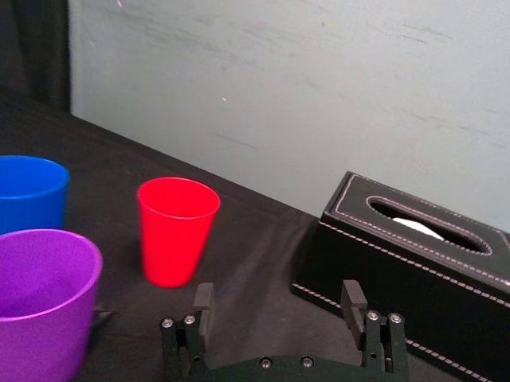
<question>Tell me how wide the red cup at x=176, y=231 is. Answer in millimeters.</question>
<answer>56 millimeters</answer>
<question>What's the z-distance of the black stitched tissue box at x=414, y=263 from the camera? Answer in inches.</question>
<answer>9.6 inches</answer>
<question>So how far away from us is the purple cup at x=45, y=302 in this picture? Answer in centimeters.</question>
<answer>20.3 centimeters</answer>
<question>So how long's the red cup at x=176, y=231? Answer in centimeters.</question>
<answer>9.4 centimeters</answer>
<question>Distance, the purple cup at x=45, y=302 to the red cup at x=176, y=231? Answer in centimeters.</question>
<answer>9.4 centimeters</answer>
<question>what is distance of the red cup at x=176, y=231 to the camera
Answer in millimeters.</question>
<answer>232 millimeters</answer>
